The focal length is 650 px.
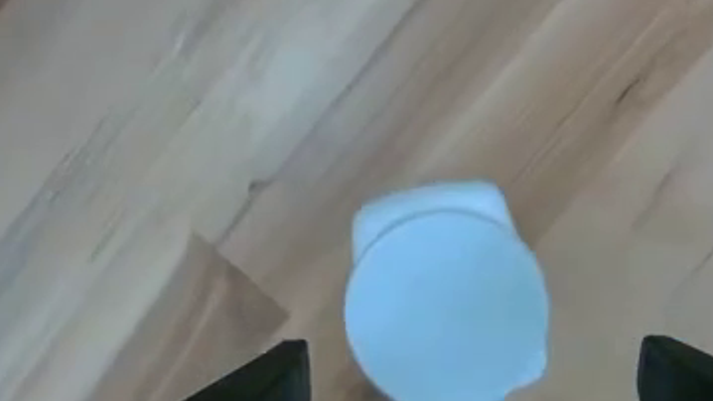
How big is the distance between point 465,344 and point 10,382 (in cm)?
17.3

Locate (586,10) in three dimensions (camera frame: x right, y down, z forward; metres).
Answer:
(0.072, -0.059, 0.199)

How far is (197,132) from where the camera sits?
21.3 centimetres

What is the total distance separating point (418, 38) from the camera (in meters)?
0.205

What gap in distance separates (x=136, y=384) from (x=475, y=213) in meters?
0.146

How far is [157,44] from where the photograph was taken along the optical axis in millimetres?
214

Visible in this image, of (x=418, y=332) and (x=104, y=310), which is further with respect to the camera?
(x=104, y=310)

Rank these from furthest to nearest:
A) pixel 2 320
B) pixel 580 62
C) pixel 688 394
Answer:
pixel 2 320, pixel 580 62, pixel 688 394

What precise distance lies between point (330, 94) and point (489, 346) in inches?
4.40

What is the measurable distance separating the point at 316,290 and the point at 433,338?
0.091 meters

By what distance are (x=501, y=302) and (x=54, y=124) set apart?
6.46 inches

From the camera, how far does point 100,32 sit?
8.52 inches

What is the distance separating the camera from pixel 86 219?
0.218m

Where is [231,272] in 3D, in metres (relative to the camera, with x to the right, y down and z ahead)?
(-0.040, 0.024, 0.213)

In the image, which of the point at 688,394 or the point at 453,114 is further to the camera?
the point at 453,114

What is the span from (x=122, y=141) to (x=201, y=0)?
0.169ft

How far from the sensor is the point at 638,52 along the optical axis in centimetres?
19.8

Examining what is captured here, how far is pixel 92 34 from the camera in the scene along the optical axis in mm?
217

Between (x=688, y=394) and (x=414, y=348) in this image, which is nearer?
(x=688, y=394)

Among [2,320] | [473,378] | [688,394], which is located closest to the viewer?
[688,394]

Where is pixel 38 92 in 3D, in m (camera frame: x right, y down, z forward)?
(-0.101, -0.034, 0.219)

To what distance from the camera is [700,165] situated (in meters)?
0.196

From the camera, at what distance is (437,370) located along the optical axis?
12.3cm
